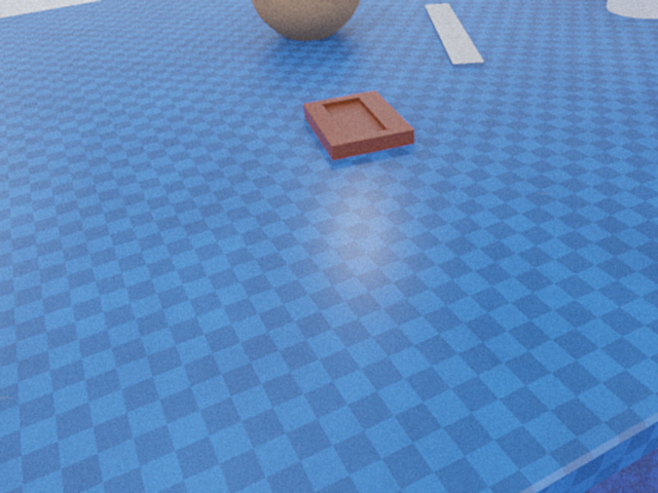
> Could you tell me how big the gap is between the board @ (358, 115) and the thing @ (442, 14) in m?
0.099
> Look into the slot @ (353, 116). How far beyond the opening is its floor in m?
0.004
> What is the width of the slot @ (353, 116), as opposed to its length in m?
0.030
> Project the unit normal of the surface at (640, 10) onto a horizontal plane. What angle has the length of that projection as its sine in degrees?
87
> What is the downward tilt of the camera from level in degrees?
38
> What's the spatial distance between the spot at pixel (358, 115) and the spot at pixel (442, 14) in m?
0.277
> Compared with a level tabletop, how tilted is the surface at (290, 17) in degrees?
68
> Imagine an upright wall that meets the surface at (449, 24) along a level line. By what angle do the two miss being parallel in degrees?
90
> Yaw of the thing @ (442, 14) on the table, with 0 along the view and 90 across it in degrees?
3
